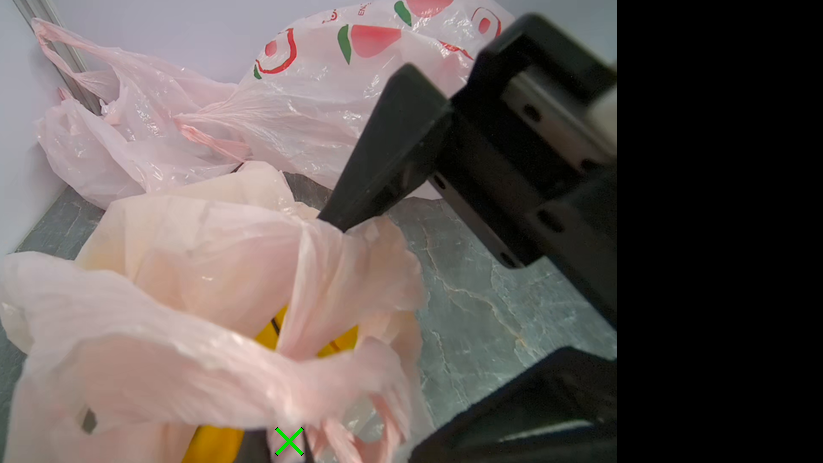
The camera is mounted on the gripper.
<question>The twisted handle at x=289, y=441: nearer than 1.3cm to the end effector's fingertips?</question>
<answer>No.</answer>
